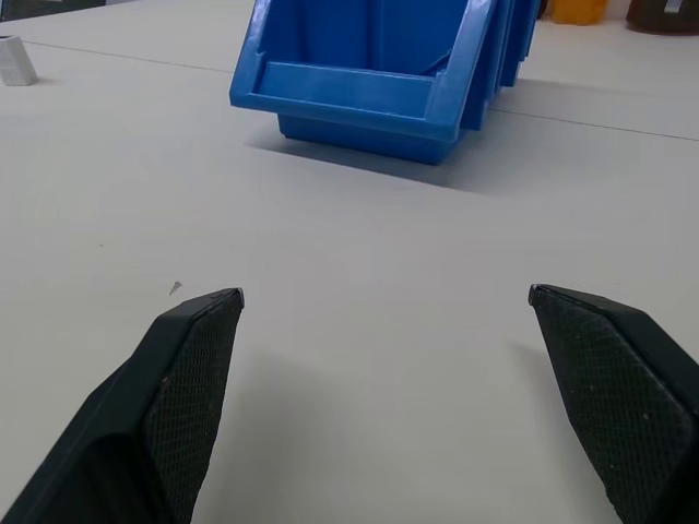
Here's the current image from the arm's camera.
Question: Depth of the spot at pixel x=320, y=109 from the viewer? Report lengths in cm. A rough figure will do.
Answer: 21 centimetres

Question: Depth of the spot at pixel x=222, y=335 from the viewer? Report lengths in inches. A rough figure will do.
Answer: 3 inches

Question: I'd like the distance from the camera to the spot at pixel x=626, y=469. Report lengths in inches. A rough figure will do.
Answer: 3 inches

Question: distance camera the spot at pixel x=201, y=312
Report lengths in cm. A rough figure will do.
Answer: 8 centimetres

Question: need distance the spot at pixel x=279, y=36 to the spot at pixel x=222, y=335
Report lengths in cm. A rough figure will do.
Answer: 20 centimetres

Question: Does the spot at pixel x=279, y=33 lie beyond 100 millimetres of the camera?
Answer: Yep

